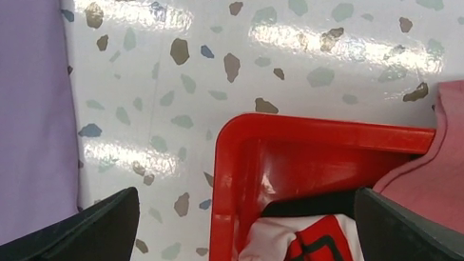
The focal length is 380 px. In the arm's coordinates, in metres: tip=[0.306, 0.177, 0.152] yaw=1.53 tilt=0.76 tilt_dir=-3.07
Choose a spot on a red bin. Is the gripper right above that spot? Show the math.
Red bin: at (272, 156)
Where the gripper would land: (266, 154)
Error right in the picture ≈ 0.004 m
Error up in the picture ≈ -0.001 m
Picture right, in the arm's axes = (cos(yaw), sin(yaw)) = (cos(1.53), sin(1.53)) = (0.041, 0.999)
Picture up, in the arm's axes = (-sin(yaw), cos(yaw)) = (-0.999, 0.041)
Move = error right × picture right + error up × picture up = 0.004 × (0.041, 0.999) + (-0.001) × (-0.999, 0.041) = (0.001, 0.004) m
Target = tip + move = (0.306, 0.177) + (0.001, 0.004) = (0.307, 0.181) m
Distance to move = √(0.001² + 0.004²) = 0.004 m
Lined up (within 0.02 m)? 0.004 < 0.02, so yes
